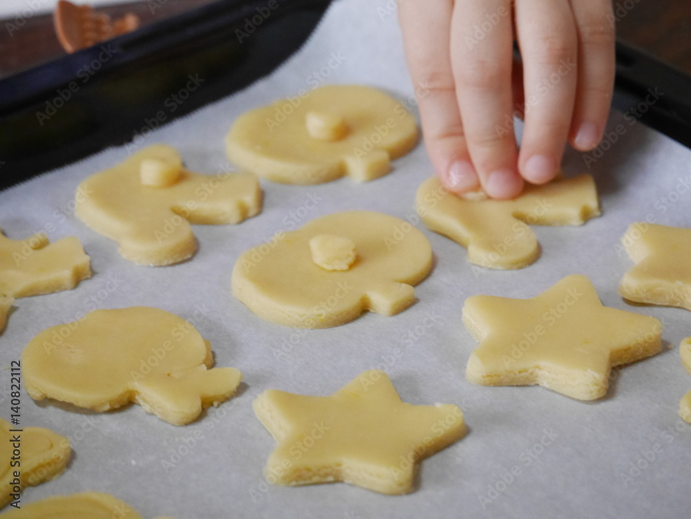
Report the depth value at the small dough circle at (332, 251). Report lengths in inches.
It's 11.0 inches away.
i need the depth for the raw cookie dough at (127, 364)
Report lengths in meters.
0.257 meters.
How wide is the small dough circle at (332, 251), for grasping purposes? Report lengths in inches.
I'd put it at 0.5 inches.
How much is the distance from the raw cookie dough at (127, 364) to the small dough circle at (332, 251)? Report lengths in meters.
Somewhere around 0.058 meters.
